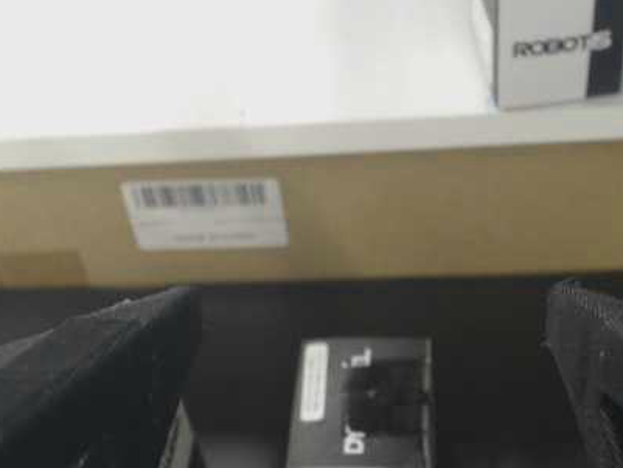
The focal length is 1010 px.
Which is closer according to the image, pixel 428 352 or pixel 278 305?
pixel 428 352

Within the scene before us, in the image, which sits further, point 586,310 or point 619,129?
point 619,129

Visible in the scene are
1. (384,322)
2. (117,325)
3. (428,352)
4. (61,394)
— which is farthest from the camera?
(384,322)

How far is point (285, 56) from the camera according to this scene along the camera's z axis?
425 mm

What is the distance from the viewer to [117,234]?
1.526 feet

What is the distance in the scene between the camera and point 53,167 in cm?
41.4

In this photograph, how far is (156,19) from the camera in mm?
457

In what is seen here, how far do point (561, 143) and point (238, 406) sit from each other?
17.3 centimetres

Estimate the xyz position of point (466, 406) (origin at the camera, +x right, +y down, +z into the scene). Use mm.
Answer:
(63, 70, 406)

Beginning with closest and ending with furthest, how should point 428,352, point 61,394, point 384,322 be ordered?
point 61,394, point 428,352, point 384,322

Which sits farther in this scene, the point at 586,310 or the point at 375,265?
the point at 375,265

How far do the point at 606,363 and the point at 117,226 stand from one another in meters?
0.355

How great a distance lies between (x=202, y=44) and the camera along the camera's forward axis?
1.440 ft

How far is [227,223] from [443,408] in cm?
12.8

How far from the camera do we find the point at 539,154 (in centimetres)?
41.9

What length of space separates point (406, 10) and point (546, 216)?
4.27 inches

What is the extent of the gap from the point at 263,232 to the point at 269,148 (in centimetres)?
6.9

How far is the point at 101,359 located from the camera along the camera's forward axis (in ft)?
0.380

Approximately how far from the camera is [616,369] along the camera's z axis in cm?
12.7

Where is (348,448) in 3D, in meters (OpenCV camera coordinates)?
(0.013, 0.073, 0.339)

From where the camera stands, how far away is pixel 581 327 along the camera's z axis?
143 millimetres

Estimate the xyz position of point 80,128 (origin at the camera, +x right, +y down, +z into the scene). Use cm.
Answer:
(-9.1, -4.1, 40.5)

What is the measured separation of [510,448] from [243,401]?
11.3cm
